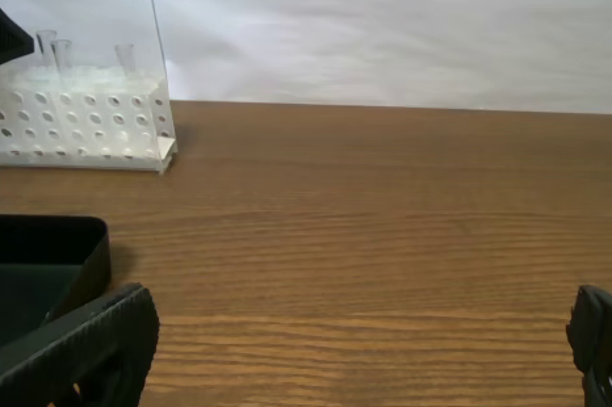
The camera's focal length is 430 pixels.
Prompt: If air were blown at the perforated white rack near x=84, y=118 from the outside inward toward the photo's middle, which way would the perforated white rack near x=84, y=118 be pushed, right or left?
Response: right

Prompt: Suppose the planner mirrors the frame horizontally. Which side, left or right, holds the black tray near x=26, y=261?
Response: right

